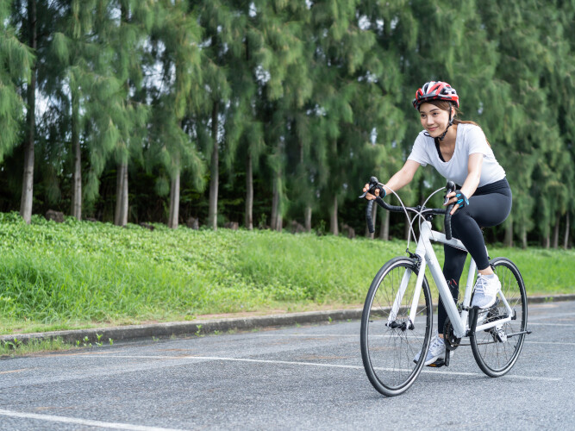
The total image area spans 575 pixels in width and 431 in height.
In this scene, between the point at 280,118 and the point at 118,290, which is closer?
the point at 118,290

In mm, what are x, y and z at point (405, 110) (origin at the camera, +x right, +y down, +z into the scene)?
(4435, -3934, 26053)

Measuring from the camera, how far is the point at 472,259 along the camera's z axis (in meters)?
5.35

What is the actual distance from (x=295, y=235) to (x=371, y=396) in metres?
16.4

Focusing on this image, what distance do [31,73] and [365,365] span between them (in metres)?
13.0

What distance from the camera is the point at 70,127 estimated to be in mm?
17300

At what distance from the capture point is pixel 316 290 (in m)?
13.2

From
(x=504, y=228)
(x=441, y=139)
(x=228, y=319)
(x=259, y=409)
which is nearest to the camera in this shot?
(x=259, y=409)

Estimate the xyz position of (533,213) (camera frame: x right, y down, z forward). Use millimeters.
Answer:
(11515, -101, 32563)

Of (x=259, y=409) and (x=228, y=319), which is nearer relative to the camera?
(x=259, y=409)

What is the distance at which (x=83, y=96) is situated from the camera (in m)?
15.7

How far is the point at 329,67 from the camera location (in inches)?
939

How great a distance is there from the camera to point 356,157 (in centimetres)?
2372

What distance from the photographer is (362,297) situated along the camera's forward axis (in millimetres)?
13411

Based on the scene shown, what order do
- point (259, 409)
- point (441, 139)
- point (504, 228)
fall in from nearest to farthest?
1. point (259, 409)
2. point (441, 139)
3. point (504, 228)

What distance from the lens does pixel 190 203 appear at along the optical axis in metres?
25.4

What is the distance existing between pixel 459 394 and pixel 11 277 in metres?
7.00

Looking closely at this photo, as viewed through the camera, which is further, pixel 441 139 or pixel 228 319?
pixel 228 319

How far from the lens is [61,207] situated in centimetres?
2077

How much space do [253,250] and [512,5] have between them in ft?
72.6

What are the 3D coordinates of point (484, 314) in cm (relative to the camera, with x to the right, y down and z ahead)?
(151, 76, 532)

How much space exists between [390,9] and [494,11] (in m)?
7.42

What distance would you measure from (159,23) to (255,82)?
4.92 meters
